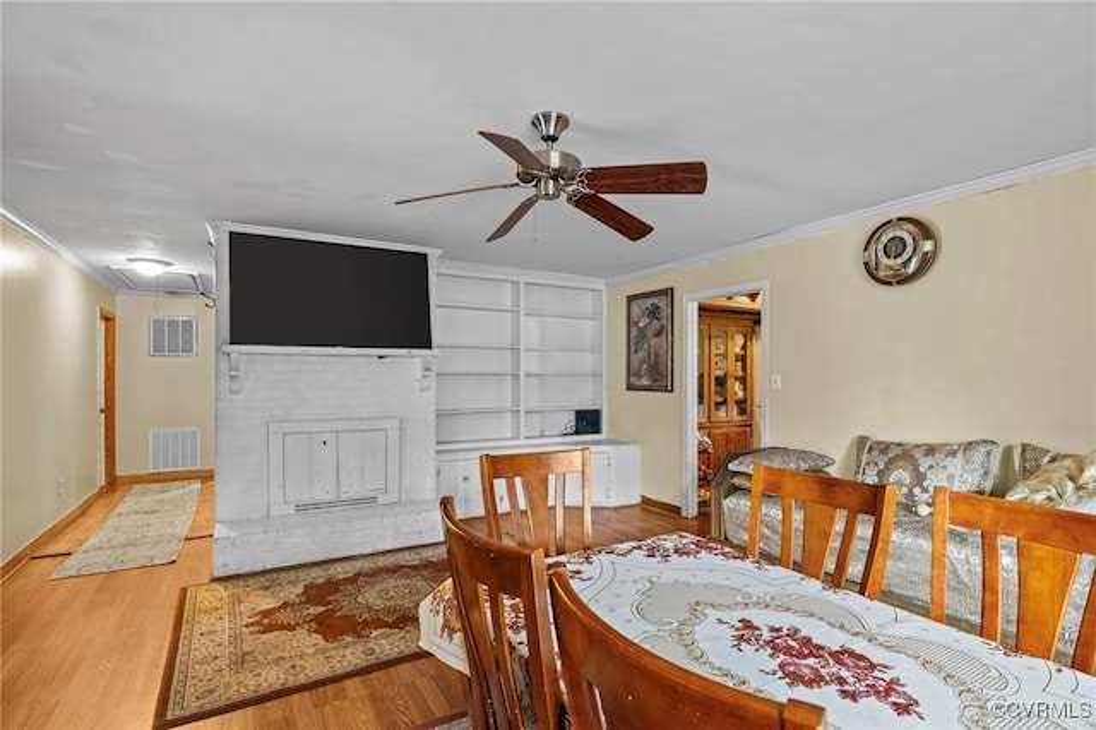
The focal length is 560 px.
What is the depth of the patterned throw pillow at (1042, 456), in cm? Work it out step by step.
Endpoints: (1016, 478), (1068, 453)
Physical span ≈ 29.6 cm
Apparent span = √((1068 − 1016)² + (478 − 453)²) = 58 px
Depth = focal length × physical span ÷ apparent span = 560 × 29.6 ÷ 58 = 285.8 cm
